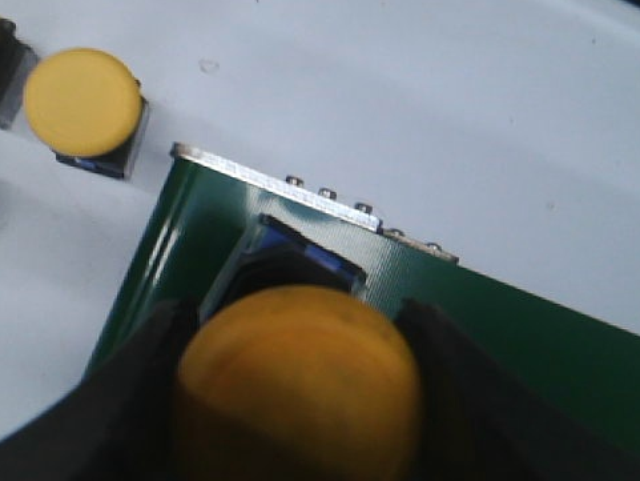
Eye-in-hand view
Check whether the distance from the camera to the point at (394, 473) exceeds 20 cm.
nope
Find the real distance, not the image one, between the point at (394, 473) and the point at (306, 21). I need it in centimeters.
I'd say 25.1 cm.
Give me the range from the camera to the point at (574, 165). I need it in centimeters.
Around 33.3 cm.
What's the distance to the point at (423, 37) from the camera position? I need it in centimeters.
Looks like 32.0 cm.
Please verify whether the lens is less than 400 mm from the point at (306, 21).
yep
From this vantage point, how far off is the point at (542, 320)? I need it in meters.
Roughly 0.254 m from the viewpoint.
